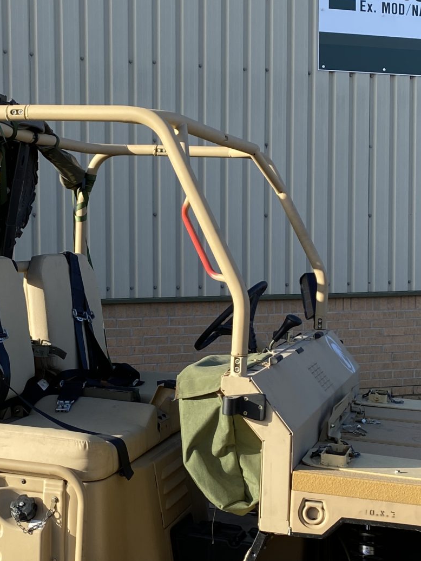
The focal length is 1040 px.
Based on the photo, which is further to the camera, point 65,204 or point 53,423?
point 65,204

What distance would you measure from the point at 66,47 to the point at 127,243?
1.76 metres

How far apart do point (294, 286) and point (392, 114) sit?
78.5 inches

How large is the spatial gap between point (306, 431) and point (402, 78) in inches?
291

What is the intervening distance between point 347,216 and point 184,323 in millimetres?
2036

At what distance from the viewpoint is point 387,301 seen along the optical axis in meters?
10.4

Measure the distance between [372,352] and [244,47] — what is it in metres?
3.15

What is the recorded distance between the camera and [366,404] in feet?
16.0

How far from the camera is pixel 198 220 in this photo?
360 centimetres

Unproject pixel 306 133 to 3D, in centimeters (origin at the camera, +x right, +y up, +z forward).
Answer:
(88, 137, 1001)

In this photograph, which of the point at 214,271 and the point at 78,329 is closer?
the point at 214,271

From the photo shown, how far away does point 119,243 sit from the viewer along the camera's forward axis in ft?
29.9

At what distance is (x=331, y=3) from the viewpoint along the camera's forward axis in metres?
10.1

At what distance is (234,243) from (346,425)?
534cm

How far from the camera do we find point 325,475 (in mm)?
3434

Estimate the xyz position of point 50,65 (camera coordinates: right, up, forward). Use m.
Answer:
(-1.36, 1.82, 8.85)

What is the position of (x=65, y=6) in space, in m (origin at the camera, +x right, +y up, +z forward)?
(-1.24, 2.33, 8.90)

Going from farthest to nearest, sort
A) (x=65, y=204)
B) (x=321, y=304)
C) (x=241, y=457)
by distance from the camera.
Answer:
(x=65, y=204) > (x=321, y=304) > (x=241, y=457)

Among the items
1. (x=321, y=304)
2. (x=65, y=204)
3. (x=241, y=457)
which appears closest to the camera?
(x=241, y=457)

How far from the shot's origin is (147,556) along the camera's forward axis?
13.1 ft

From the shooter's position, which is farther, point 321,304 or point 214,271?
point 321,304

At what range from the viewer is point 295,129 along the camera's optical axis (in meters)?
9.95

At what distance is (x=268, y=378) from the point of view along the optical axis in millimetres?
3578
